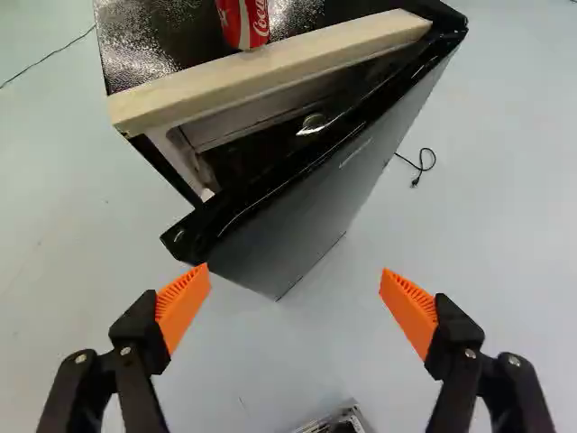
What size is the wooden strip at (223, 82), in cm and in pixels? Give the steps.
Actual size ≈ 43.0 cm
Edges: (111, 120), (420, 17)
Size in the image = √((420 - 111)² + (120 - 17)²) = 326 px
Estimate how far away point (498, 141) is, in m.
1.283
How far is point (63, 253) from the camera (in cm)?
91.7
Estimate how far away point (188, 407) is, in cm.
77.4
